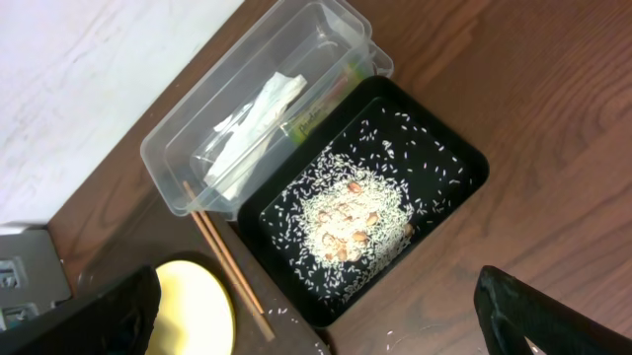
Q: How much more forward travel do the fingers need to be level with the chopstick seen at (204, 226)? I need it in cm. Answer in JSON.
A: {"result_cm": 33.7}
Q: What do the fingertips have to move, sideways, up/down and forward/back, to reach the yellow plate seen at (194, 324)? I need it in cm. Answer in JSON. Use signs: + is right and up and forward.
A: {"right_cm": -17.4, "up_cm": -31.6, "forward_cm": 25.7}
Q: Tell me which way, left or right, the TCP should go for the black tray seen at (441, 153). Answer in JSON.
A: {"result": "right"}
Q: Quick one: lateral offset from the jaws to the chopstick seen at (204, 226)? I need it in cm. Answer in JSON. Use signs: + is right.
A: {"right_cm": -16.6}
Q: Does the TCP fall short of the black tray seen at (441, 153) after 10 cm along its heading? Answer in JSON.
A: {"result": true}
